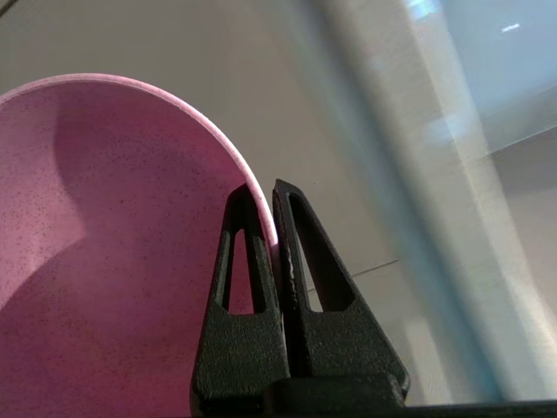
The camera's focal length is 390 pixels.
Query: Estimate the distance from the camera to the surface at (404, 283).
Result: 0.38 m
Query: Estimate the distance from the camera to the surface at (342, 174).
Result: 0.32 m
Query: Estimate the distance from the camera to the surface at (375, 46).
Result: 0.25 m
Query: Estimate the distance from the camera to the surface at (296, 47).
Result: 0.27 m
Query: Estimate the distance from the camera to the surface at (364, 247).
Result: 0.36 m
